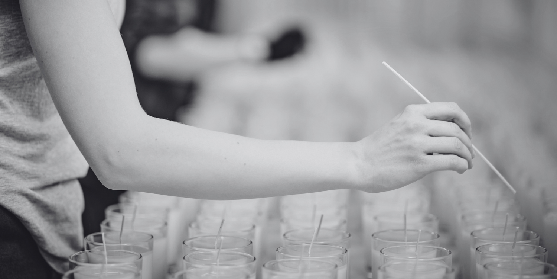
In camera coordinates, the white stick at (473,146) has a depth of 629 millimetres.
The longest visible dimension of the white stick at (473,146) is 170 millimetres.
